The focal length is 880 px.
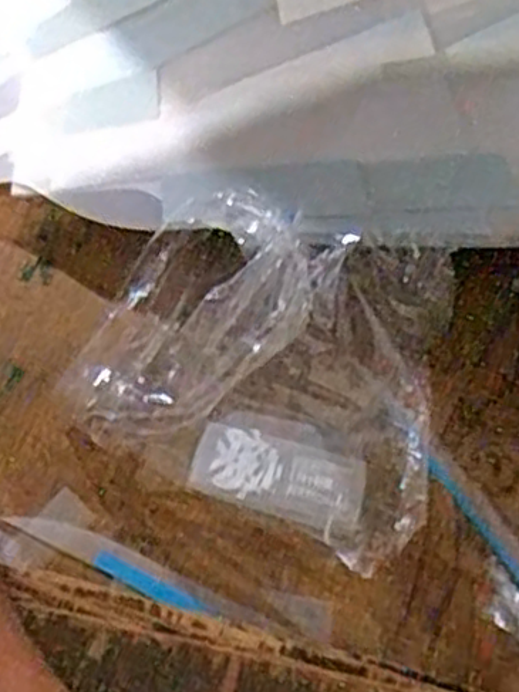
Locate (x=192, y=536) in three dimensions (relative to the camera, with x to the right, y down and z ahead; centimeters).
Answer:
(-4.1, 11.4, 54.7)

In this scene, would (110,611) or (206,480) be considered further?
(206,480)

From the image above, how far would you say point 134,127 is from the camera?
26.08 inches

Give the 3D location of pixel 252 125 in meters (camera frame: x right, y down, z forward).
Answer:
(-0.006, -0.173, 0.681)

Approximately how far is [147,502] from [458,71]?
17.95 inches

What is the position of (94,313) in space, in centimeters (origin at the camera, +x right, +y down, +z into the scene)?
(-11.5, -2.3, 61.3)

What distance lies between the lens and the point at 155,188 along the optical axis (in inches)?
24.66

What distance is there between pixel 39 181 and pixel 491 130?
0.359 m

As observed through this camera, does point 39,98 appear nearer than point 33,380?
No

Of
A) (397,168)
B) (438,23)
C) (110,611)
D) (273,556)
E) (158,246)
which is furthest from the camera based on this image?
(438,23)

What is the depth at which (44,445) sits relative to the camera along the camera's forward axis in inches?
22.31

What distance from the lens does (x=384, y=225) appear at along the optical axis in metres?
0.622

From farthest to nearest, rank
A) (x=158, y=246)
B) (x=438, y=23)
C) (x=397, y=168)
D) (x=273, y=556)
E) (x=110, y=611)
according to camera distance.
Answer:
(x=438, y=23)
(x=397, y=168)
(x=158, y=246)
(x=273, y=556)
(x=110, y=611)

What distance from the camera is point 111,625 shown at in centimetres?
47.6

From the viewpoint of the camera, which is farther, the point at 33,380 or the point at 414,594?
the point at 33,380

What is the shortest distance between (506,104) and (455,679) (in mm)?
449

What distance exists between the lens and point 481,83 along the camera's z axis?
74.5cm

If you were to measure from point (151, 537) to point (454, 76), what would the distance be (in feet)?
1.519

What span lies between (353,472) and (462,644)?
0.385 ft

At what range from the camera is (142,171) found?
63.6cm

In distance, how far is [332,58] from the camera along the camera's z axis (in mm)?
737

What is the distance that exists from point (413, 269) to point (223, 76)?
0.809 feet

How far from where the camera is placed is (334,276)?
0.533 metres
